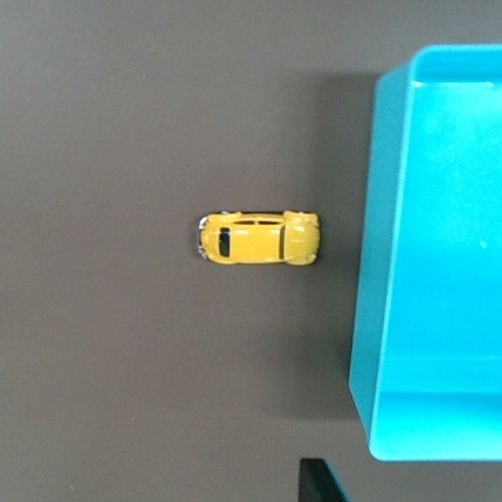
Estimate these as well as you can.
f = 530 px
To get to the turquoise bin located at <467, 428> in this view, which way must the yellow beetle car slide, left or right?
Right.
In the image, should the turquoise bin located at <467, 428> move up or down to reach the yellow beetle car?
Up.
I'm curious, is the yellow beetle car narrower than 10 centimeters? (Y/N)
Y.
